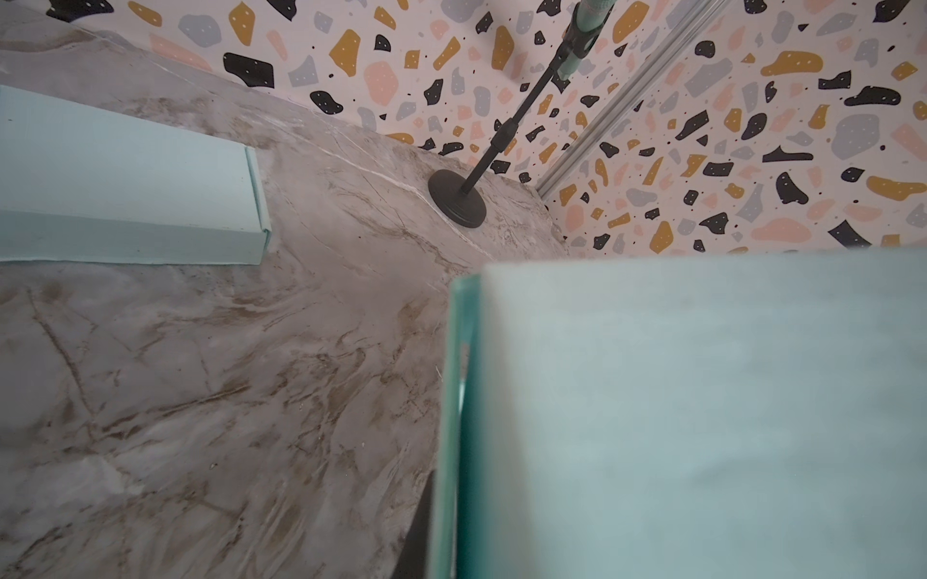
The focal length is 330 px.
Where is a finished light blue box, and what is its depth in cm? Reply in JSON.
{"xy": [120, 189], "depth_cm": 23.0}
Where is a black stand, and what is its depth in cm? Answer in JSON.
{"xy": [458, 199], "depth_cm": 54.7}
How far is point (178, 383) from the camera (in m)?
0.228
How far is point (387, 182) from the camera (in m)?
0.484
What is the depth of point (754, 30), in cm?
58.4
